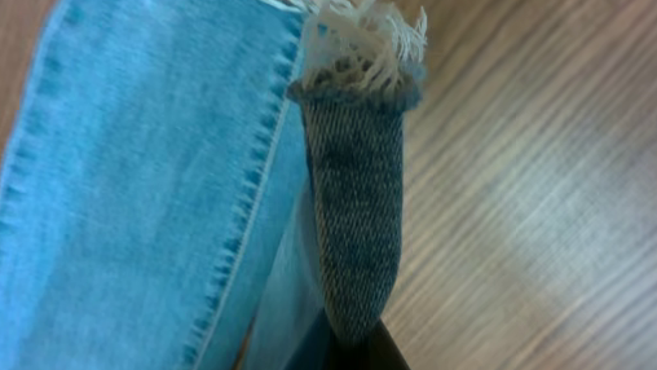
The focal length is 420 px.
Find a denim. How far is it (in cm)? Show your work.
Pixel: (153, 171)
Endpoints: (2, 164), (283, 234)
Size in pixels = sqrt((283 - 2)^2 + (234 - 164)^2) = 290 px
Real size ≈ 16.1 cm
Depth = focal length * real size / size in pixels = 420 * 16.1 / 290 = 23.3 cm
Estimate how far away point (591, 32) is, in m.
0.189
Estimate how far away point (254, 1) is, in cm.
19.1
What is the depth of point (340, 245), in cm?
8.3
